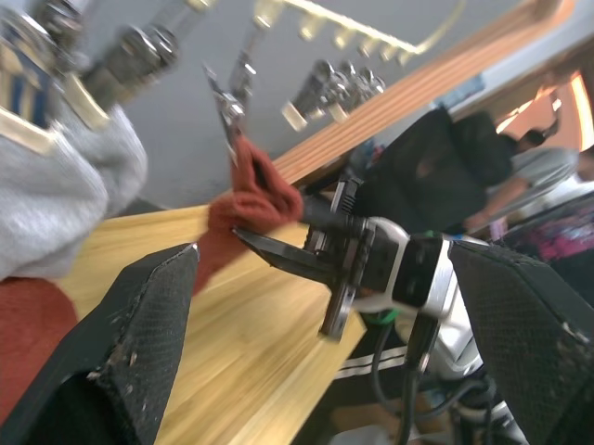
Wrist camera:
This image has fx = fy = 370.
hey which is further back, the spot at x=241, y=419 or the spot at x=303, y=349 spot at x=303, y=349
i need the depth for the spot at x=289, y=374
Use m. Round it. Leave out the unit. 0.43
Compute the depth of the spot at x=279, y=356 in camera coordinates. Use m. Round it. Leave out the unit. 0.43
